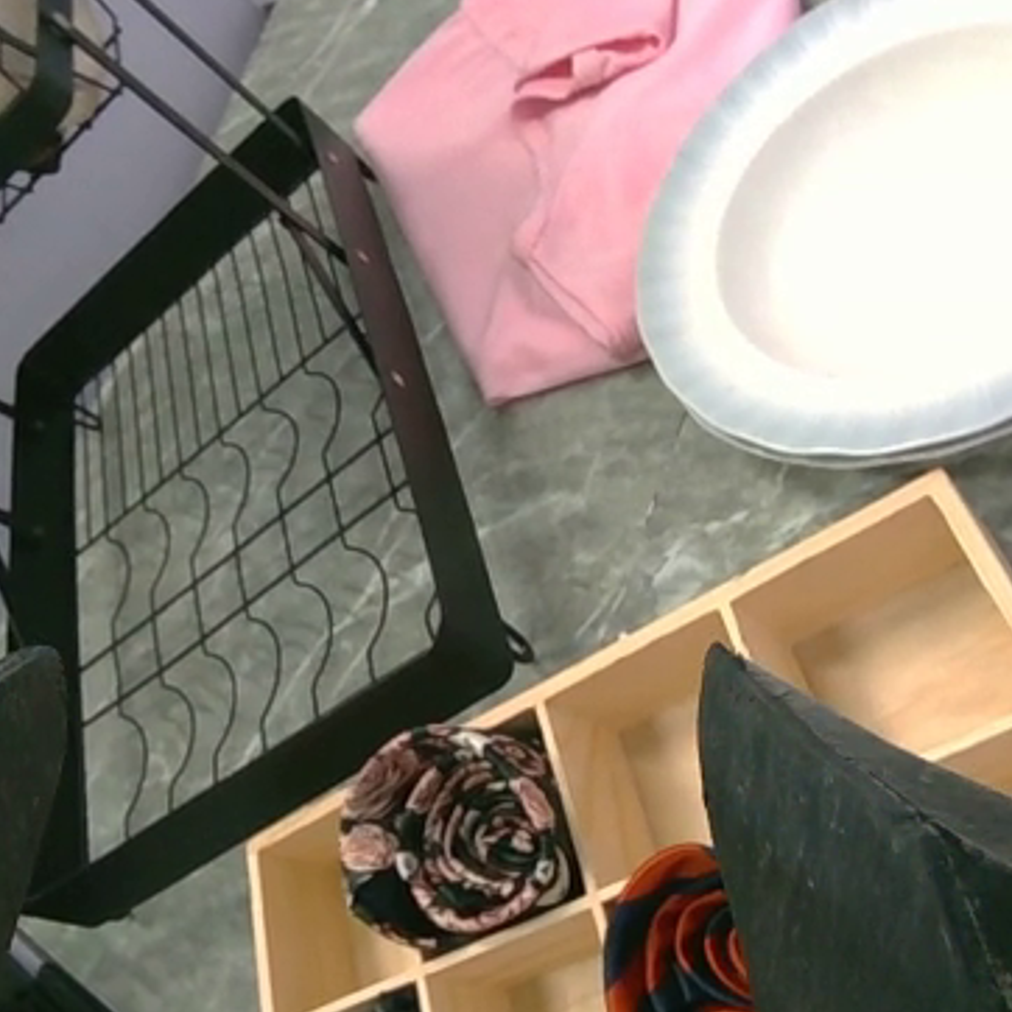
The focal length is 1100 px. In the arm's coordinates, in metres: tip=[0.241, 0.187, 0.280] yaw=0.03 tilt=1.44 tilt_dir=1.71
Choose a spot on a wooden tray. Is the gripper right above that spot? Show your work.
Wooden tray: at (898, 616)
Spot straight below the gripper: (953, 940)
Gap right in the picture: about 0.000 m
Gap up in the picture: about 0.109 m
Picture right, in the arm's axes = (cos(yaw), sin(yaw)) = (cos(0.03), sin(0.03)) = (1.000, 0.030)
Picture up, in the arm's axes = (-sin(yaw), cos(yaw)) = (-0.030, 1.000)
Move = gap right * picture right + gap up * picture up = 0.000 * (1.000, 0.030) + 0.109 * (-0.030, 1.000) = (-0.003, 0.109) m
Goal = tip + move = (0.241, 0.187) + (-0.003, 0.109) = (0.238, 0.296) m
Distance to move = sqrt((-0.003)^2 + 0.109^2) = 0.109 m
Lined up (within 0.02 m)? 0.109 >= 0.02, so no
